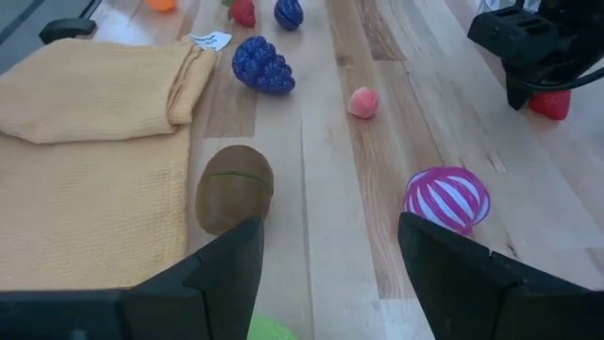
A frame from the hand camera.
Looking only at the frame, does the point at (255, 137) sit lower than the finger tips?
no
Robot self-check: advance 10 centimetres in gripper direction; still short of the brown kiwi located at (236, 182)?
no
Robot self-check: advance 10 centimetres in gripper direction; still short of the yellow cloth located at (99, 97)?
yes
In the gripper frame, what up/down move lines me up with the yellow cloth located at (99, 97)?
2.2 centimetres up
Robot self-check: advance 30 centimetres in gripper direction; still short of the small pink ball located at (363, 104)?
no
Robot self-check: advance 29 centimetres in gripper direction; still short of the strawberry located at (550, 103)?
no
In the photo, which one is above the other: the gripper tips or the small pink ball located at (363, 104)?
the small pink ball located at (363, 104)
